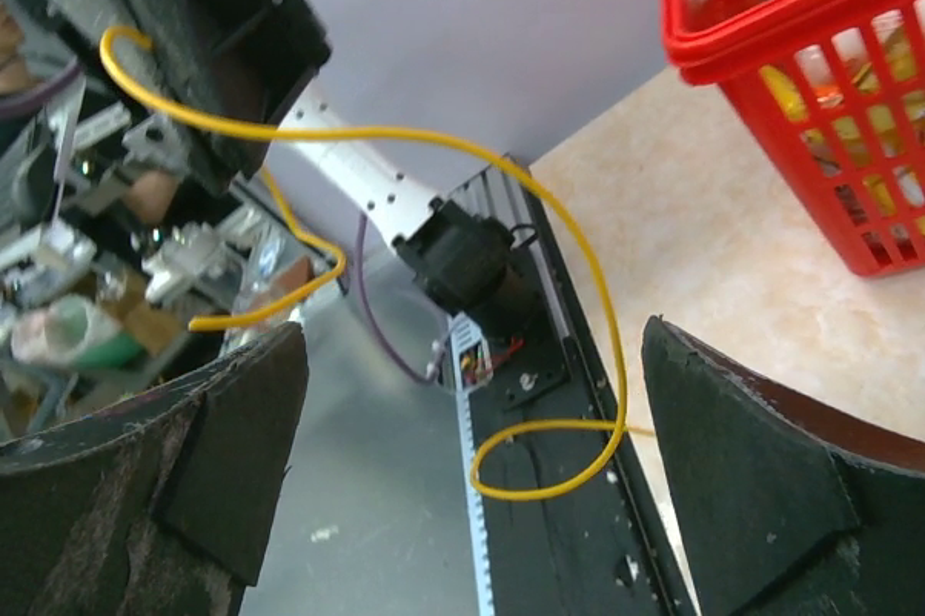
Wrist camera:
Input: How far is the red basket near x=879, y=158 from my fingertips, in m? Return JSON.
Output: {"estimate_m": 0.275}
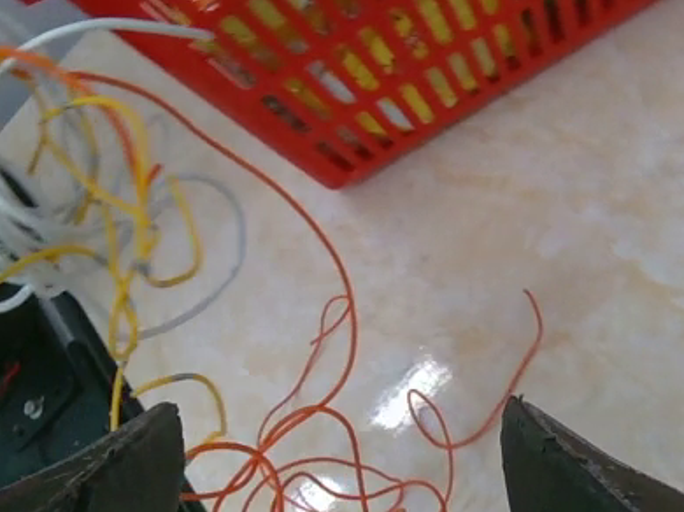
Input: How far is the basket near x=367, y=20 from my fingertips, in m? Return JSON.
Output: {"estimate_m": 0.242}
